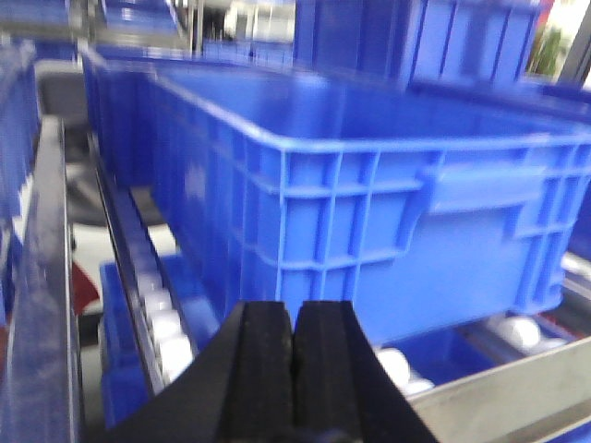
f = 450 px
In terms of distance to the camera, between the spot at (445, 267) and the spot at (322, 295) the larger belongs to the spot at (445, 267).
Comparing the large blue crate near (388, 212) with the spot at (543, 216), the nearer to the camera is the large blue crate near (388, 212).
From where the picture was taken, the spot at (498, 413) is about thirty-two centimetres away.
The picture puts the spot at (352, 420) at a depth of seven centimetres.
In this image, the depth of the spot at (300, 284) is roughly thirty centimetres.
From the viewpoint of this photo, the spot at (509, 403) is thirty-three centimetres away.
